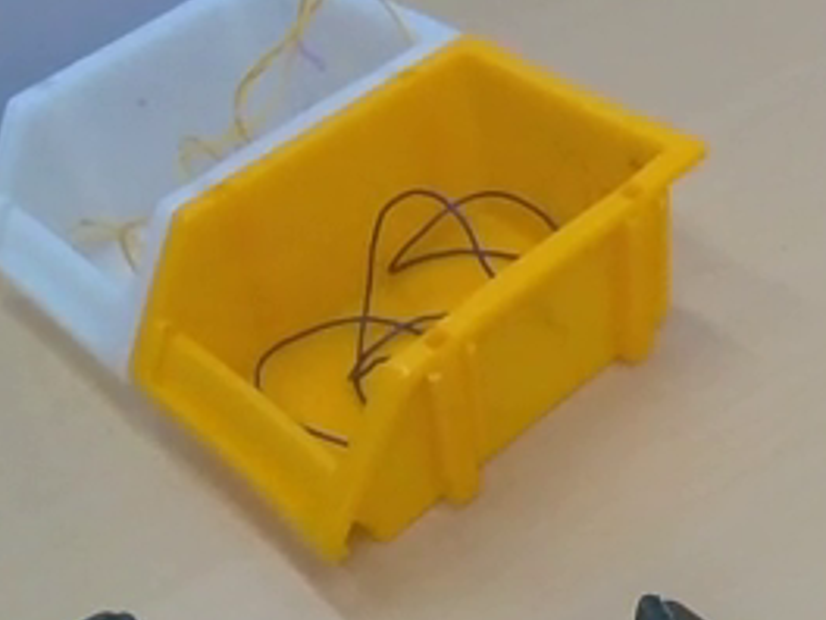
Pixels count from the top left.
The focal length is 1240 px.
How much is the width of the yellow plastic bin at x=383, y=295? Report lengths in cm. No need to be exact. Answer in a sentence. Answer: The physical width of the yellow plastic bin at x=383, y=295 comes out to 18cm.
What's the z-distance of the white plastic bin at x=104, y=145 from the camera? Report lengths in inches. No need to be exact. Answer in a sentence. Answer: The camera is separated from the white plastic bin at x=104, y=145 by 20in.
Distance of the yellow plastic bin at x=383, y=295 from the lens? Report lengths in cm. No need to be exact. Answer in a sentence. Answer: From the viewpoint of this photo, the yellow plastic bin at x=383, y=295 is 49cm away.
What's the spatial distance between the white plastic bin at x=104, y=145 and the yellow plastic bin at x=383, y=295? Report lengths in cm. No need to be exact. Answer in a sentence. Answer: A string stretched from the white plastic bin at x=104, y=145 to the yellow plastic bin at x=383, y=295 would measure 13cm.
